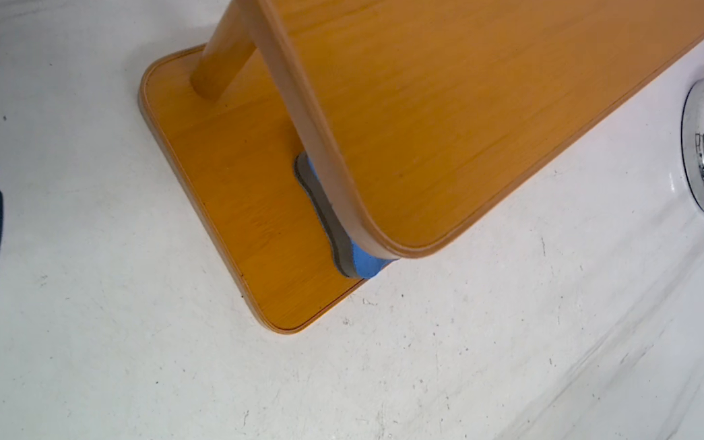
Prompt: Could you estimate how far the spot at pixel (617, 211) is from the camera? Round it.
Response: 41 centimeters.

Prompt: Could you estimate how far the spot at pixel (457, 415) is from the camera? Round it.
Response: 29 centimeters.

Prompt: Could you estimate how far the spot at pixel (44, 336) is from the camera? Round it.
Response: 19 centimeters.

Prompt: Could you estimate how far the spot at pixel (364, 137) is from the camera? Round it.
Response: 10 centimeters.

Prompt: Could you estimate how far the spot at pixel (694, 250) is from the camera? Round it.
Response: 48 centimeters.

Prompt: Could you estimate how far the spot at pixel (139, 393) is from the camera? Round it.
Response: 20 centimeters.

